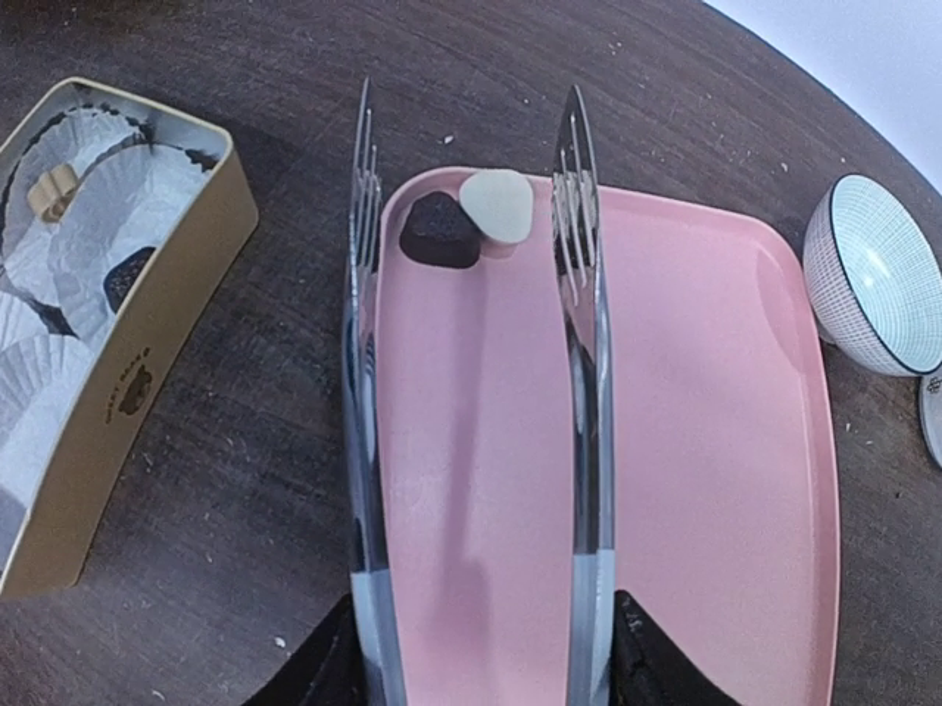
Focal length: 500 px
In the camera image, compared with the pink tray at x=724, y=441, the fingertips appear lower.
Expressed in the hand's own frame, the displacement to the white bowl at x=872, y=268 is 0.231 metres to the right, 0.039 metres up and 0.168 metres forward.
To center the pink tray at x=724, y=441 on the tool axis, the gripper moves 0.110 metres to the right and 0.034 metres down.
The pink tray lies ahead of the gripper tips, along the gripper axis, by 0.109 metres.
